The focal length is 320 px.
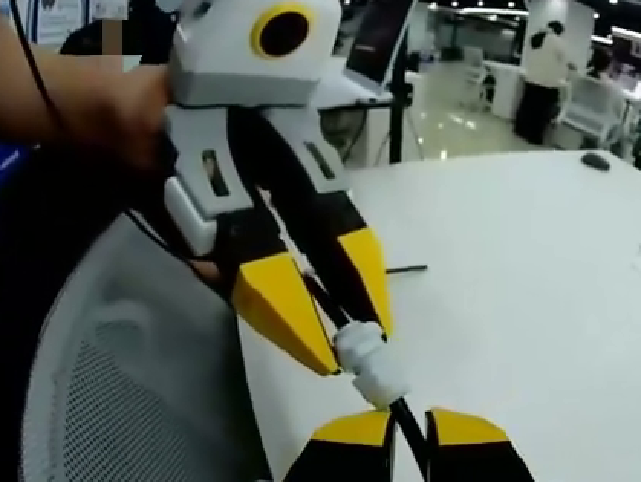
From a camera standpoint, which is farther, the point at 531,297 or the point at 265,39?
the point at 531,297

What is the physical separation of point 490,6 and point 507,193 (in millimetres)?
6466

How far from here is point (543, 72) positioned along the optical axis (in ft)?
7.958

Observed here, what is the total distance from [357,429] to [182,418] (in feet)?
0.737

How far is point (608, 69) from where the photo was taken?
172.8 centimetres

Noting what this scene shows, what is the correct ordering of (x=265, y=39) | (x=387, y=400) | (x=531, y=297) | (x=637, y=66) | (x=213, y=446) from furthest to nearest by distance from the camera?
1. (x=637, y=66)
2. (x=531, y=297)
3. (x=213, y=446)
4. (x=265, y=39)
5. (x=387, y=400)

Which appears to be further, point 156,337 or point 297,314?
point 156,337

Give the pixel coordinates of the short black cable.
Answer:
(403,412)

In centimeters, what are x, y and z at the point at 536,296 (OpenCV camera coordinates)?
(26.5, 6.9, 33.3)

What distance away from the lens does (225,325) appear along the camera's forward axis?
0.367m

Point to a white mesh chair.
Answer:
[126, 409]

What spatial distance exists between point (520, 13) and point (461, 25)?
1316 millimetres

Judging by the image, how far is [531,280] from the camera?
35.6 centimetres

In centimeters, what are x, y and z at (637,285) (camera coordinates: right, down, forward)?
(46.7, 6.4, 30.8)

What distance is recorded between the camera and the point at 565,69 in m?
2.263

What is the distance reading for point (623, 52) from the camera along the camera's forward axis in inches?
73.39

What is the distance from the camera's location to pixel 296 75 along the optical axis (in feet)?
0.476

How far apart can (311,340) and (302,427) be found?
19.1 centimetres

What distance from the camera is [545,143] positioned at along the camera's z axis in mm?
2924
